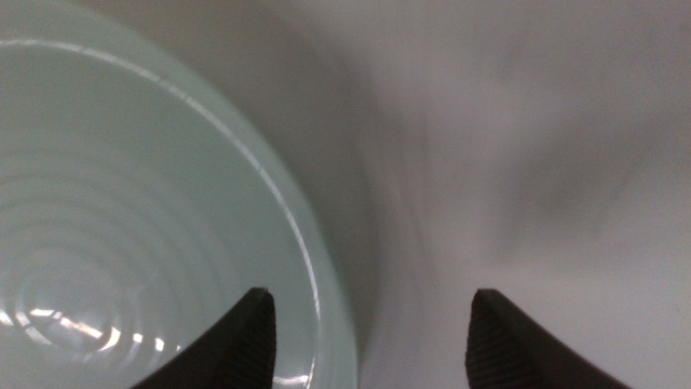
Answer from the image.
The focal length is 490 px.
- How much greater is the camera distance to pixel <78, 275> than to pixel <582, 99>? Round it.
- Roughly 3 cm farther from the camera.
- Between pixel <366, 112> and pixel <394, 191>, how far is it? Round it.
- The distance is about 2 cm.
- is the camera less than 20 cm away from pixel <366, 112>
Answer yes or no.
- Yes
